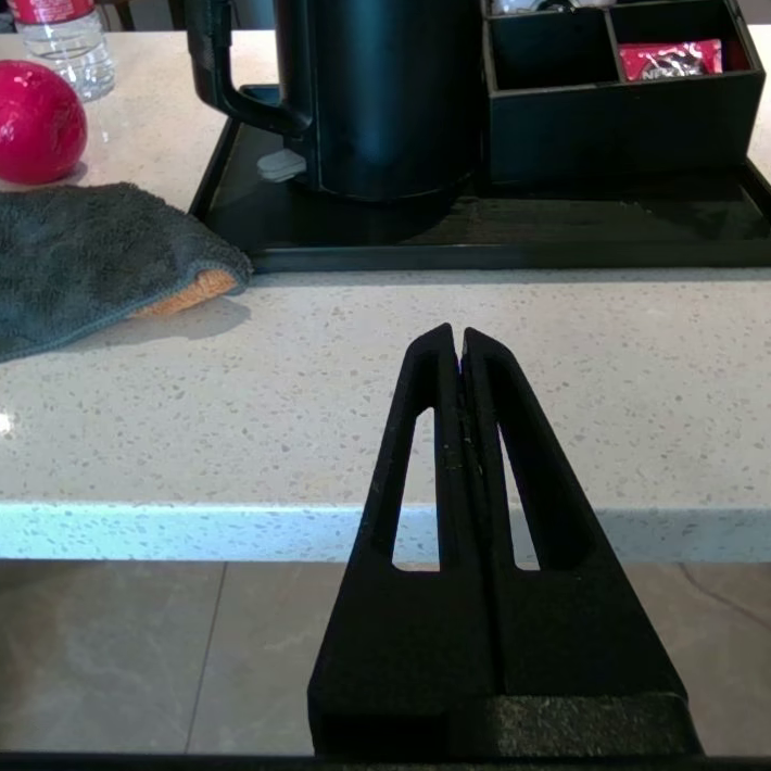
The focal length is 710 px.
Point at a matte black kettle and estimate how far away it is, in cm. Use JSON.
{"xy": [379, 112], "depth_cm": 42.5}
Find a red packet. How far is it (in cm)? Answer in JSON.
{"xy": [654, 61], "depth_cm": 47.8}
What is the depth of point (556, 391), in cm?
34.1
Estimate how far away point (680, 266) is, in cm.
41.2
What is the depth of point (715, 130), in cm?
44.9
